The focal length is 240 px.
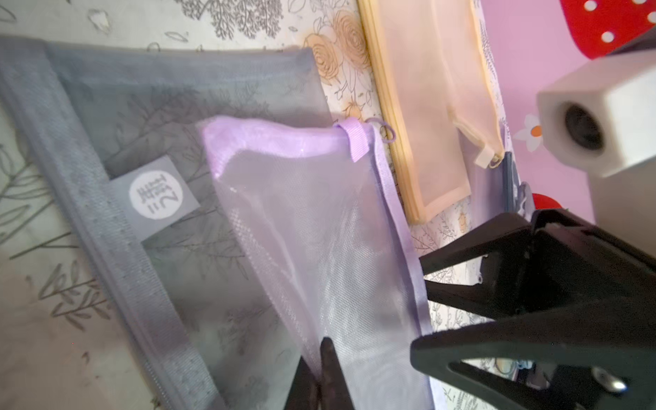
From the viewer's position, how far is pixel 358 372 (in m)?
0.129

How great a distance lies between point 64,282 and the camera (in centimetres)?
6.9

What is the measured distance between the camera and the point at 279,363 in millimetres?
105

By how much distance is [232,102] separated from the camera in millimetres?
109

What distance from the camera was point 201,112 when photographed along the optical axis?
0.100 m

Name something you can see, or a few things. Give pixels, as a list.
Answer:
- grey mesh pouch (137, 138)

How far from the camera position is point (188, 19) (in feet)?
0.338

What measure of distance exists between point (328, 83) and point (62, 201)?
13.7cm

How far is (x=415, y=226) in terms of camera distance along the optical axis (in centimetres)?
19.6

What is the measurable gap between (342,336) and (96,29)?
15.9cm

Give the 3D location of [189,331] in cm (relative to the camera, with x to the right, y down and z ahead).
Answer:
(-5.2, 4.4, 8.6)

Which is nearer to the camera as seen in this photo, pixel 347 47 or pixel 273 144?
pixel 273 144

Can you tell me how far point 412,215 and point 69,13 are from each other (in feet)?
0.636

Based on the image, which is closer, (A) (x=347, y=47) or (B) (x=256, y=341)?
(B) (x=256, y=341)

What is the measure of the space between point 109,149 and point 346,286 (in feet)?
0.380

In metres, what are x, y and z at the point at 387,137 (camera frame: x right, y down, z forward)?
(0.045, -0.047, 0.181)

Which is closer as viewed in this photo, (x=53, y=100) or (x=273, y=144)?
(x=53, y=100)

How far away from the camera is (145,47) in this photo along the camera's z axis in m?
0.091
